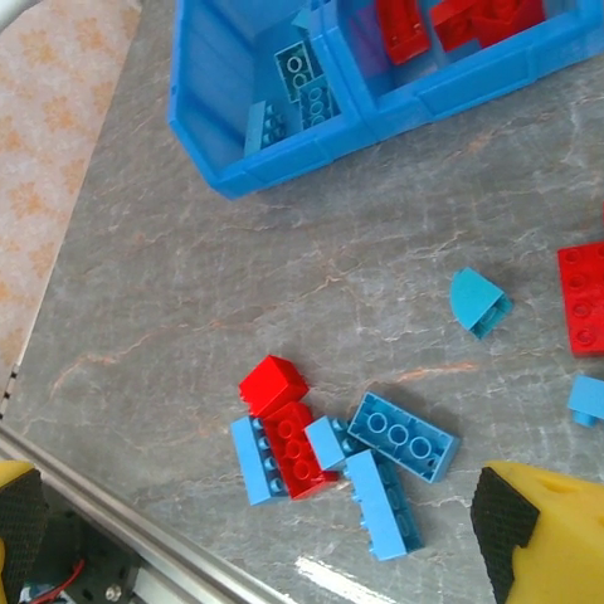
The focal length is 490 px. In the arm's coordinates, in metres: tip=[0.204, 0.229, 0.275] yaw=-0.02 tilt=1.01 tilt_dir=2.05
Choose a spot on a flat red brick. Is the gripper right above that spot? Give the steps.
Flat red brick: pixel (599, 296)
Spot straight below the gripper: (527, 490)
Error right in the image ≈ 0.060 m
Error up in the image ≈ 0.102 m
Image right, in the arm's axes = (cos(yaw), sin(yaw)) = (cos(-0.02), sin(-0.02)) = (1.000, -0.020)
Image up, in the arm's axes = (-sin(yaw), cos(yaw)) = (0.020, 1.000)
Move = error right · image right + error up · image up = 0.060 · (1.000, -0.020) + 0.102 · (0.020, 1.000) = (0.062, 0.101) m
New position = tip + move = (0.204, 0.229) + (0.062, 0.101) = (0.266, 0.330) m
Distance to move = √(0.062² + 0.101²) = 0.119 m
Lined up (within 0.02 m)? 0.119 ≥ 0.02, so no
